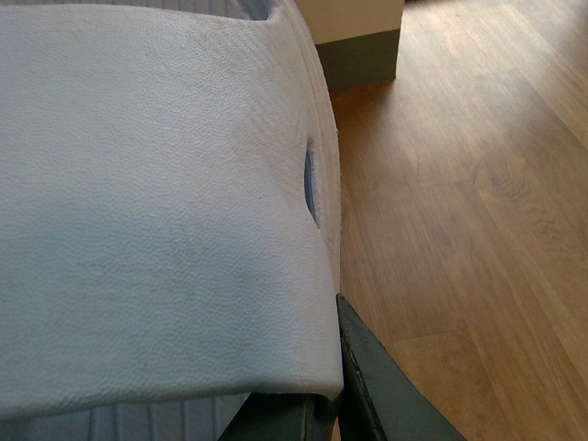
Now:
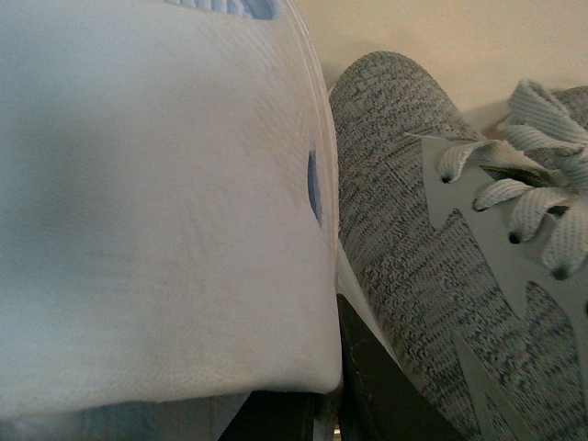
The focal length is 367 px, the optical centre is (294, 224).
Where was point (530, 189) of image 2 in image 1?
out of view
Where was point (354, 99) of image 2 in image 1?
out of view
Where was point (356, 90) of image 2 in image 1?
out of view
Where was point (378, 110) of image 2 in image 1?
out of view
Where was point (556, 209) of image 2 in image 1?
out of view
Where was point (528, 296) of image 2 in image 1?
out of view
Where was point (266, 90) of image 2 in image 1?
moved
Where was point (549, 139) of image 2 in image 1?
out of view
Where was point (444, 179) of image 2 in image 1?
out of view
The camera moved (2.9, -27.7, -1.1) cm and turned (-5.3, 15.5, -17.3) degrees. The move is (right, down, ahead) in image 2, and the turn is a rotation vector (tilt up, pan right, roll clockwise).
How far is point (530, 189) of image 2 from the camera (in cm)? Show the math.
Same point in image 1: out of view, so can't triangulate
Estimated depth ≈ 10.4 cm
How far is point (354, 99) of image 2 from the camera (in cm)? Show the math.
Same point in image 1: out of view, so can't triangulate
Estimated depth ≈ 16.5 cm
